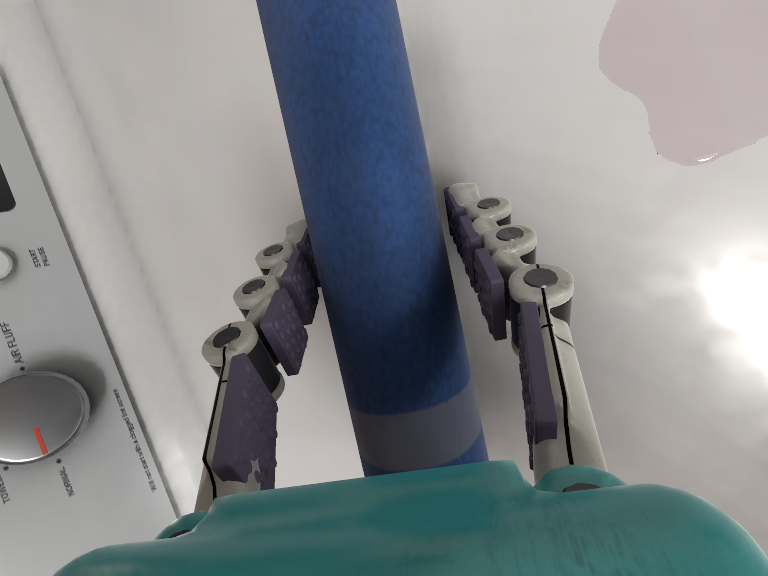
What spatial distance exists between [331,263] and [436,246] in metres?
0.035

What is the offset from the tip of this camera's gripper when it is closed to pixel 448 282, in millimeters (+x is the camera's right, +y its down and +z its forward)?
(22, 16, -23)

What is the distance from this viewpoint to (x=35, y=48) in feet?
1.050

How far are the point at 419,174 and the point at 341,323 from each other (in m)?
0.054

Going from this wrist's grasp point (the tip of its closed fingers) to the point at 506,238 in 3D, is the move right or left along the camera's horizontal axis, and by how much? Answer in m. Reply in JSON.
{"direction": "right", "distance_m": 0.036}

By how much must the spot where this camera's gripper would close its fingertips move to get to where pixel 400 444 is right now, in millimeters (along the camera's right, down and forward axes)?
(5, 67, -34)

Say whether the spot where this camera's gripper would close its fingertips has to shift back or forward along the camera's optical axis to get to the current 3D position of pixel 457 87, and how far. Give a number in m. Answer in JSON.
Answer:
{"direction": "forward", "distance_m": 0.042}

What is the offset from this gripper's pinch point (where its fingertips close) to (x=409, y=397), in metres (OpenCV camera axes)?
(0.008, 0.051, -0.036)

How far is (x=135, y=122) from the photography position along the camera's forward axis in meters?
0.296

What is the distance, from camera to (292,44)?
0.109m

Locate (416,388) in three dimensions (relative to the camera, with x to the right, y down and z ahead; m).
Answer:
(0.010, 0.031, 0.113)

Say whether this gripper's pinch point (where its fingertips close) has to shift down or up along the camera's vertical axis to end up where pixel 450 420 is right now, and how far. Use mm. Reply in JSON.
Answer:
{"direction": "down", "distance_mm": 60}

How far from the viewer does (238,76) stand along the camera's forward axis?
247mm

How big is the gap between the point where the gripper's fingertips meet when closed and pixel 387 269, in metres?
0.040

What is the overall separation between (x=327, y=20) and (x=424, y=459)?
134mm

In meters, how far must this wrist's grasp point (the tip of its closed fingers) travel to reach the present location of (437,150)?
0.082

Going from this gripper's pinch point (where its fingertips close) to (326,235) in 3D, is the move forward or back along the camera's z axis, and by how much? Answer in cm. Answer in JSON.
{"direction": "back", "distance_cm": 3.3}

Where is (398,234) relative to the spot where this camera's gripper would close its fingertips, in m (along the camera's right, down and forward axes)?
(0.004, 0.002, -0.038)

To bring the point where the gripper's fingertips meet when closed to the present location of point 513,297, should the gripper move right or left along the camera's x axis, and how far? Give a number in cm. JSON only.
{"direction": "right", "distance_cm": 3.2}

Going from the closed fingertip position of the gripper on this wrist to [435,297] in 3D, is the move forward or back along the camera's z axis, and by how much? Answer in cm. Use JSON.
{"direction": "back", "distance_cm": 3.2}
